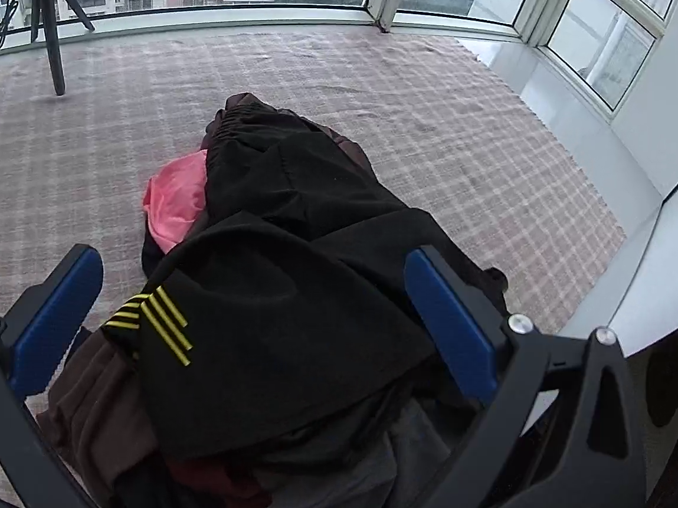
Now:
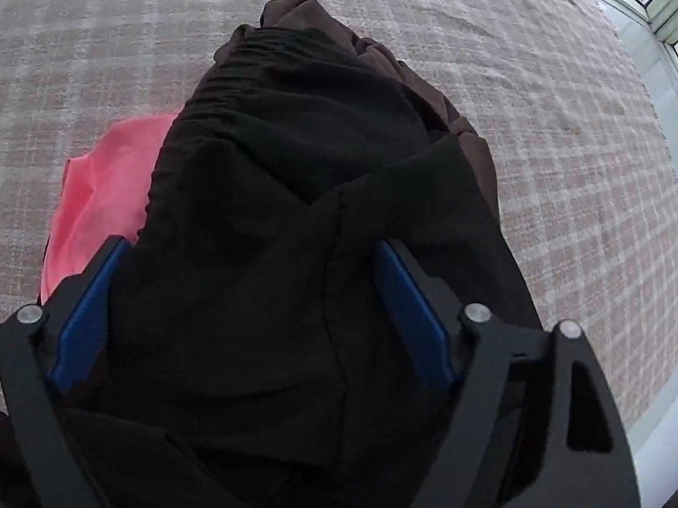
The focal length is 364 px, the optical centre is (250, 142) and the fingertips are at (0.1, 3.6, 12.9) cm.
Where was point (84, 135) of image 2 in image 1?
[145, 176]
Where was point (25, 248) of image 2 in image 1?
[124, 234]
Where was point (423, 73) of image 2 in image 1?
[317, 121]
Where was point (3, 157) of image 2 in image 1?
[97, 193]
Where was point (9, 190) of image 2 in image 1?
[105, 209]
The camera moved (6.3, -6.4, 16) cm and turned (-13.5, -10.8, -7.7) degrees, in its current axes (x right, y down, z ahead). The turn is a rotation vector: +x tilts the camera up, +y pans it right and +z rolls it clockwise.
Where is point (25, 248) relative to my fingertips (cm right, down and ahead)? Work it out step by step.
In image 1: (124, 234)
Lens distortion: too large to triangulate
Depth ≈ 20.7 cm
Right of the camera ≈ -15.5 cm
Down from the camera ≈ 7.2 cm
From the fingertips = (right, down, depth) − fingertips = (-15.5, 7.2, 20.7) − (0.1, 3.6, 12.9) = (-15.6, 3.6, 7.8) cm
Between the fingers? no
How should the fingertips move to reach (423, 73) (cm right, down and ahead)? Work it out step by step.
In image 1: (317, 121)
Lens distortion: too large to triangulate
Depth ≈ 30.4 cm
Right of the camera ≈ 16.0 cm
Down from the camera ≈ -6.4 cm
From the fingertips = (right, down, depth) − fingertips = (16.0, -6.4, 30.4) − (0.1, 3.6, 12.9) = (15.9, -10.0, 17.5) cm
Between the fingers? no
